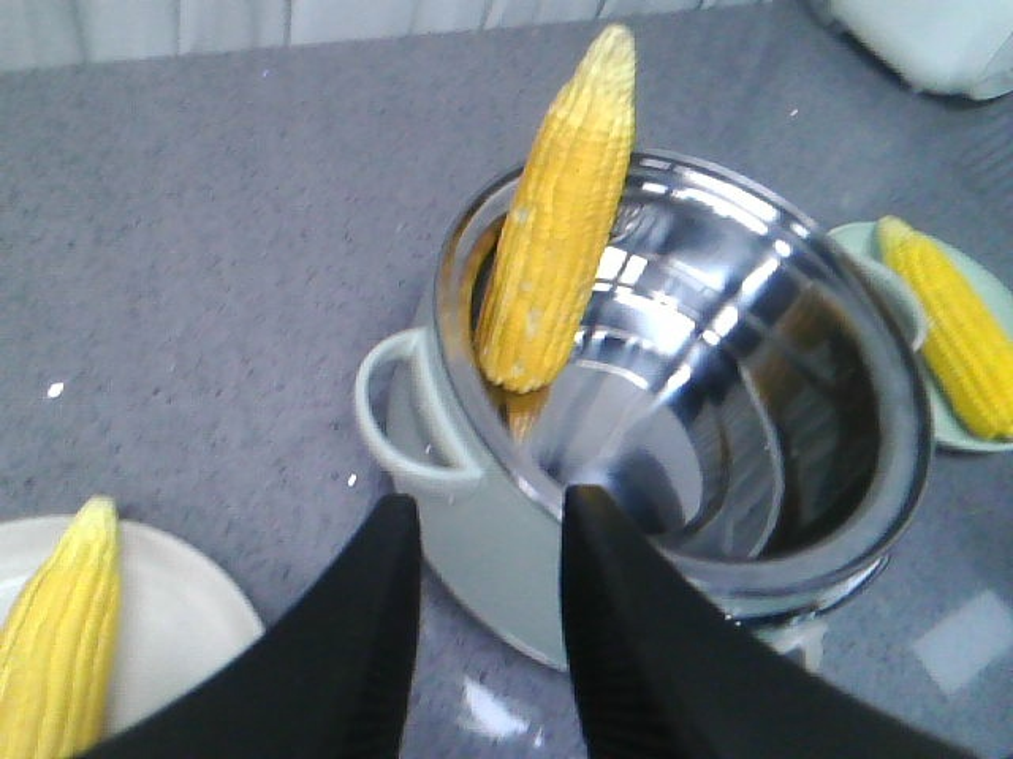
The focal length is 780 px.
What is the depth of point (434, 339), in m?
0.317
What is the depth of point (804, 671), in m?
0.072
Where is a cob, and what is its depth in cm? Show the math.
Position in the image: (557, 225)
Opposite edges: (517, 193), (611, 221)
Size in the image = √((611 − 517)² + (221 − 193)²) = 98 px
Actual size ≈ 4.4 cm
Distance from the camera = focal length × actual size / size in the image = 780 × 4.4 / 98 = 35.0 cm
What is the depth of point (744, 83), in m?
0.764
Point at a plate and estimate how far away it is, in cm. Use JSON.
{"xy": [187, 620], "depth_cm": 34.5}
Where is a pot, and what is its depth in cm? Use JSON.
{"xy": [739, 394], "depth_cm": 44.3}
